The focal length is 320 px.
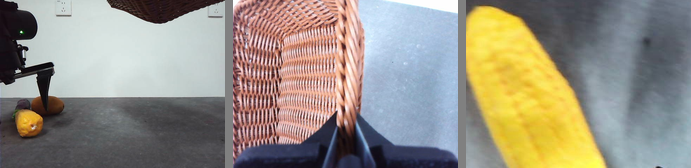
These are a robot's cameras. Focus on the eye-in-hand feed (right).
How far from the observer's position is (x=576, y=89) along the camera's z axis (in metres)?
0.164

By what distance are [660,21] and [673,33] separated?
11 mm

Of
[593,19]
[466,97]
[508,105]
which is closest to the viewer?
[508,105]

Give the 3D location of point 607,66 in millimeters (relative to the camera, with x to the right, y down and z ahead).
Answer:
(15, -9, 170)

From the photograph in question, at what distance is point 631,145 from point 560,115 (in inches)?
2.82

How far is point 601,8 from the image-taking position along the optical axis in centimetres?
16.6

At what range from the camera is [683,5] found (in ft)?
0.602

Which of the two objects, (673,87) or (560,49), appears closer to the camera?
(560,49)

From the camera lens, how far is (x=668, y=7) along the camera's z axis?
18.0 centimetres

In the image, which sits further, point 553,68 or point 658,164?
point 658,164

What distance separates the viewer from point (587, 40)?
16.4 centimetres

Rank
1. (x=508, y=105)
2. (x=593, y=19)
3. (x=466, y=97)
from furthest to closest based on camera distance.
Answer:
(x=593, y=19)
(x=466, y=97)
(x=508, y=105)

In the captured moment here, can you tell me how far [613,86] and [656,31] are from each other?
0.037 meters

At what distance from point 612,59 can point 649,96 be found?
0.031 meters

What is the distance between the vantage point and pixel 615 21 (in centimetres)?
16.9

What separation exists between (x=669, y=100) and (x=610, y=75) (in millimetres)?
40

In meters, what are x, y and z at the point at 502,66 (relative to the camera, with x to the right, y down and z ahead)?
(-0.028, -0.006, 0.115)

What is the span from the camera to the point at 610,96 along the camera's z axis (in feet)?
0.563

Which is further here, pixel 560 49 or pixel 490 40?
pixel 560 49

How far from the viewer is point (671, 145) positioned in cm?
18.8

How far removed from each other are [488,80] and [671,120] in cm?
11.4

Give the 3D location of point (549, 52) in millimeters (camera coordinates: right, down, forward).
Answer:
(-14, -16, 157)

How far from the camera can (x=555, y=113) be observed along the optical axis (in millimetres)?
120
